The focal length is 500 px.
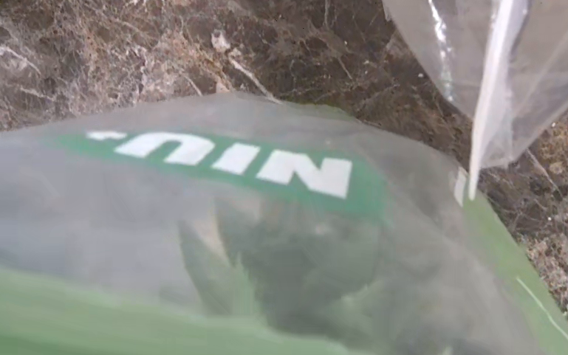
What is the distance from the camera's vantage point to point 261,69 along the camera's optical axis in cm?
36.6

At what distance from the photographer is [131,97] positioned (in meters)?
0.39

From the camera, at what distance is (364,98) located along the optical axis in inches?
13.82

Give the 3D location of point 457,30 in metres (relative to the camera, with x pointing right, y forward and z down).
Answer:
(0.045, 0.119, -0.035)

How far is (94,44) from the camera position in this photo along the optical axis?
0.40m

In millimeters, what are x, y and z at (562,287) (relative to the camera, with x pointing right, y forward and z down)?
(192, 334, 69)

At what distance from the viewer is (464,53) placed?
11.9cm

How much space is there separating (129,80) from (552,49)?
33.8 cm

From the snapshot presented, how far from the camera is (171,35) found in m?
0.38

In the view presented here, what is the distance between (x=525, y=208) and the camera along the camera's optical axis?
0.33 m

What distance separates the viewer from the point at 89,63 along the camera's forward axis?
15.65 inches

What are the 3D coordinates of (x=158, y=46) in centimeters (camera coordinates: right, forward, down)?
(-9.4, 38.3, -9.6)

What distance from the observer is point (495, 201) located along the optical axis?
0.34 m
